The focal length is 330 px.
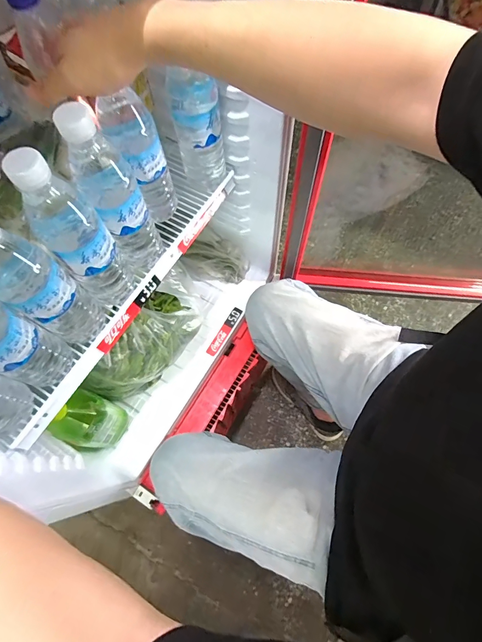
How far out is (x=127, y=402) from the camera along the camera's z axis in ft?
2.26

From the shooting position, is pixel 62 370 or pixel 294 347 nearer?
pixel 62 370

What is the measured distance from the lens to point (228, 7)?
0.27 metres

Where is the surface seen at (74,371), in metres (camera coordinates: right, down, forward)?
(-0.214, 0.065, 0.424)

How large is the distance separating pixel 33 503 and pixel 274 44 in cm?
49.5

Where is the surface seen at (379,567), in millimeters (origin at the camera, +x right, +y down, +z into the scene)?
(155, 276, 364)

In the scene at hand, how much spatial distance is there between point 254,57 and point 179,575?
1095 millimetres

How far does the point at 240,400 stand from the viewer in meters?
0.94

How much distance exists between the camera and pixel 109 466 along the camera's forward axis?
23.93 inches

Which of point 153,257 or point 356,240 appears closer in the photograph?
point 153,257

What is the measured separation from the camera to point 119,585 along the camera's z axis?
0.498 ft

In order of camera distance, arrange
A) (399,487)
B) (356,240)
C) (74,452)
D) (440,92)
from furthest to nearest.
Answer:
1. (356,240)
2. (74,452)
3. (399,487)
4. (440,92)

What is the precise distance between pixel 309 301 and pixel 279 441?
55.5 centimetres

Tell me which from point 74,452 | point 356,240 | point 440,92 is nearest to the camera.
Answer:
point 440,92

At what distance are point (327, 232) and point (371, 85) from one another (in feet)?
3.44

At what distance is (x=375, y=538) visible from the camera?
1.246 ft

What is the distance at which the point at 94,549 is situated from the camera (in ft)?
2.86

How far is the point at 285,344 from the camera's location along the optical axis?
2.037 feet

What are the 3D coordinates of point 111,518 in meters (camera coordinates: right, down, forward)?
(-0.368, 0.563, 0.932)

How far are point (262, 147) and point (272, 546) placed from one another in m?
0.57

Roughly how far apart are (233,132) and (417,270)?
38.54 inches

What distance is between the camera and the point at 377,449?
0.42 meters

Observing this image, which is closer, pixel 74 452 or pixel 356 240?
pixel 74 452
